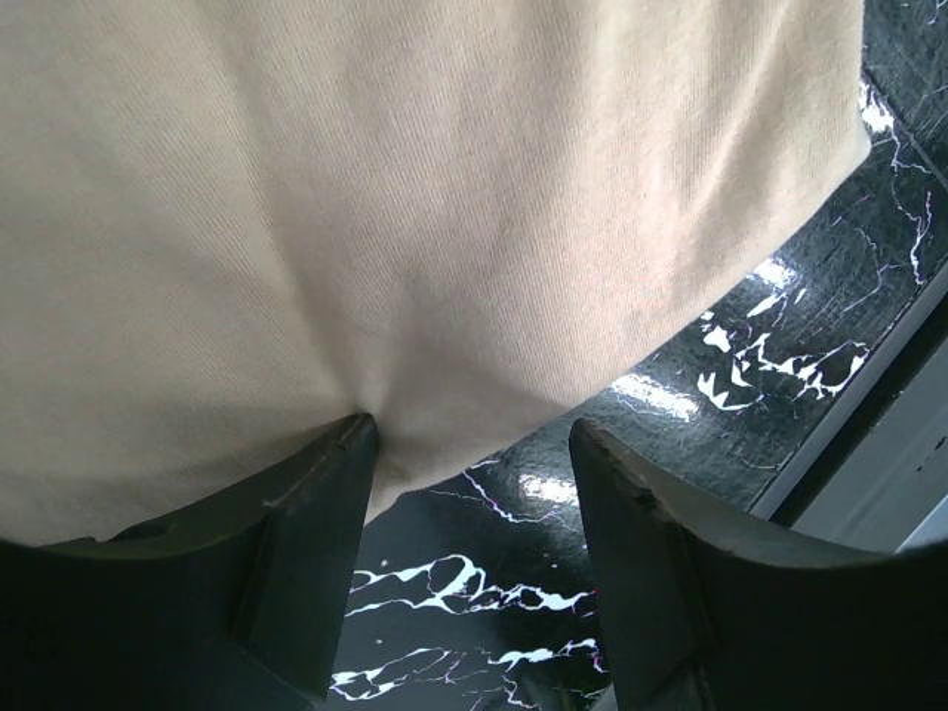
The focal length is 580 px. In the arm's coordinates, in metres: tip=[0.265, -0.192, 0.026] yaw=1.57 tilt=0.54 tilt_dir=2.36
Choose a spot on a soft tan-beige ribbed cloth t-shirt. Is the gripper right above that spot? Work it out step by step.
Soft tan-beige ribbed cloth t-shirt: at (288, 215)
Spot straight below the gripper: (468, 435)
Error right in the picture ~ -0.037 m
Error up in the picture ~ 0.059 m
Picture right, in the arm's axes = (cos(yaw), sin(yaw)) = (cos(1.57), sin(1.57)) = (0.001, 1.000)
Picture up, in the arm's axes = (-sin(yaw), cos(yaw)) = (-1.000, 0.001)
Move = error right * picture right + error up * picture up = -0.037 * (0.001, 1.000) + 0.059 * (-1.000, 0.001) = (-0.059, -0.037) m
New position = tip + move = (0.265, -0.192) + (-0.059, -0.037) = (0.206, -0.229) m
Distance to move = sqrt((-0.059)**2 + (-0.037)**2) = 0.070 m
Lined up (within 0.02 m)? 0.070 >= 0.02, so no
